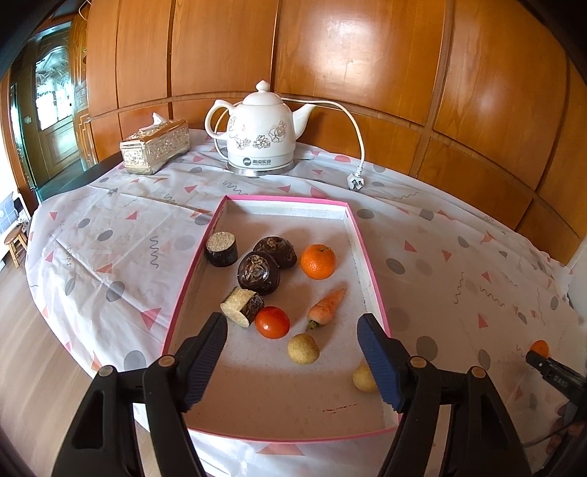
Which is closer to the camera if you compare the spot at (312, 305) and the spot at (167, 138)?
spot at (312, 305)
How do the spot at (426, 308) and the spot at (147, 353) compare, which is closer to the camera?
spot at (147, 353)
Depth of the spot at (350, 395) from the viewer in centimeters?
16.1
